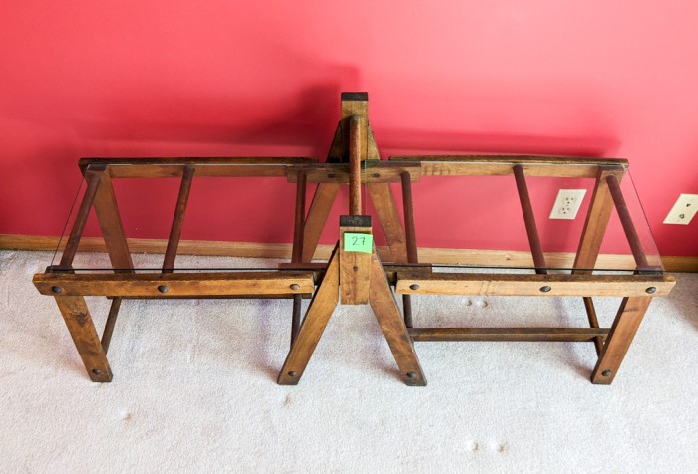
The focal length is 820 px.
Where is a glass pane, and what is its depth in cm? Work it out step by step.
Position in the image: (436, 205)
Edge pixels: (72, 220), (645, 220)
Apparent span = 645 − 72 = 573 px
Real span ≈ 119.9 cm
Distance from the camera = focal length × real span / apparent span = 820 × 119.9 / 573 = 171.6 cm
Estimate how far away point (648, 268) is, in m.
1.390
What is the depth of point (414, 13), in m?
1.364
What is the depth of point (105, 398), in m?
1.545
